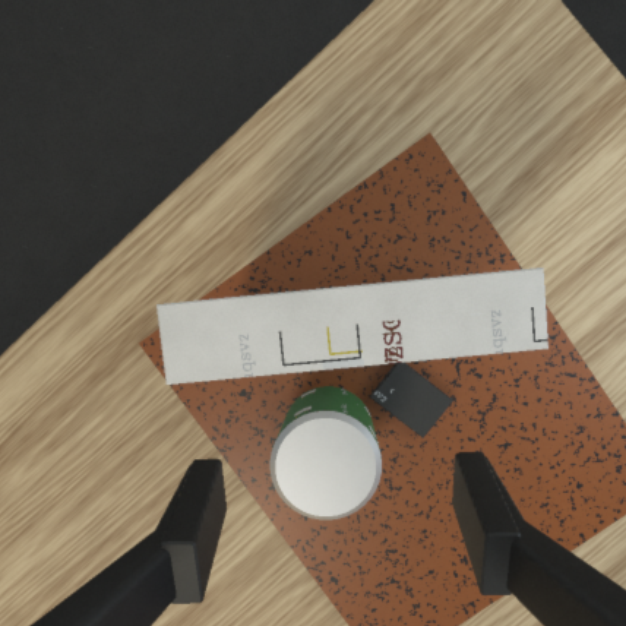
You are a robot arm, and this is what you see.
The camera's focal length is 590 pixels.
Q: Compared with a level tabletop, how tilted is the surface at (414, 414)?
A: 0°.
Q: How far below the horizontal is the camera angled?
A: 87°.
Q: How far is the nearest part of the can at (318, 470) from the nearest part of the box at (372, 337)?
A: 1.6 in.
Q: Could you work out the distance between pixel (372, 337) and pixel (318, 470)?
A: 5.9 in.
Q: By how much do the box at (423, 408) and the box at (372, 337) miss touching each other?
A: 1.0 in.
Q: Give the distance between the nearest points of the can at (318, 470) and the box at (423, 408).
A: 0.3 in.
